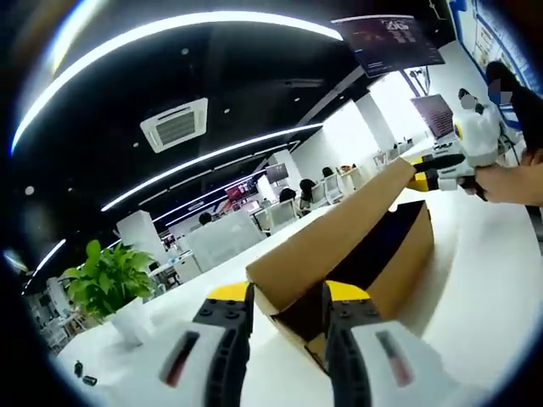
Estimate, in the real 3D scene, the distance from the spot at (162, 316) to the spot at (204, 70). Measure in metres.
roughly 2.43 m

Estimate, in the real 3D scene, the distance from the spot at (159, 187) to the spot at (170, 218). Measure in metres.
roughly 1.38 m

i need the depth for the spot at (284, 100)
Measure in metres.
roughly 3.30 m

